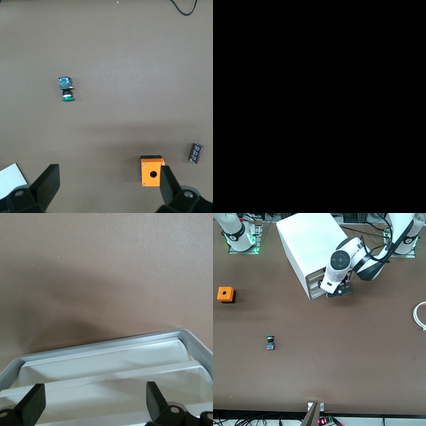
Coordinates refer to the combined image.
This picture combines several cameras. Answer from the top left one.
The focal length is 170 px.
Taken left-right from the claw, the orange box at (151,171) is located 10 centimetres right.
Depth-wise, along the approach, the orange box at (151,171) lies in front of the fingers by 36 centimetres.
